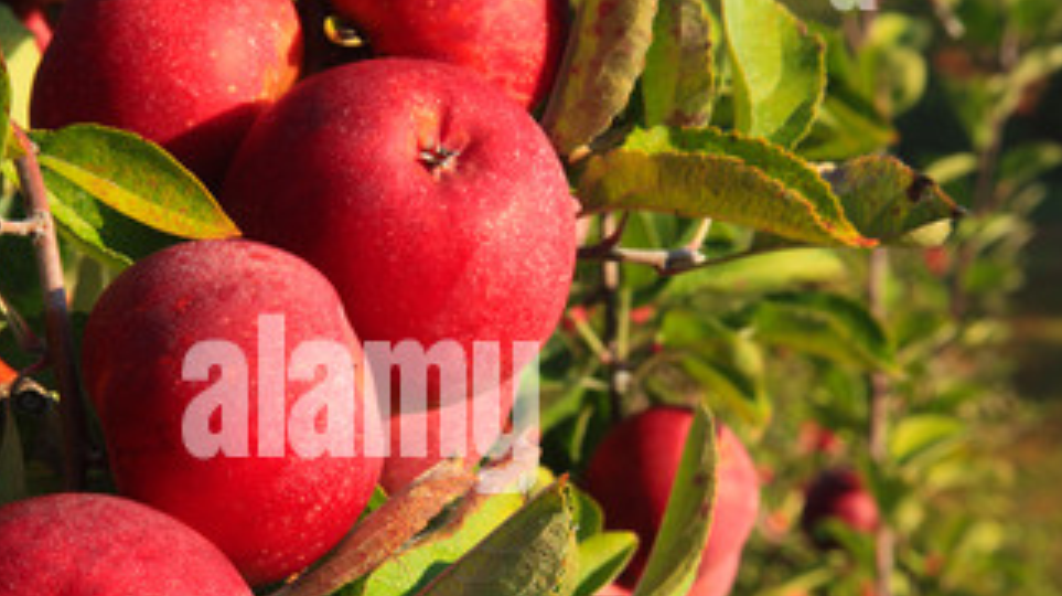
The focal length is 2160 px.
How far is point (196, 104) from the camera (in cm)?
52.0
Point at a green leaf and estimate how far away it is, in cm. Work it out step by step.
Location: (719, 183)
Edges: (587, 160), (871, 243)
Size in pixels = √((871 - 587)² + (243 - 160)²) = 296 px
Real size ≈ 7.1 cm
Distance = focal length × real size / size in pixels = 2160 × 7.1 / 296 = 51.8 cm
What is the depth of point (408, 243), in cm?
49.7
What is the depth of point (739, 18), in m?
0.579
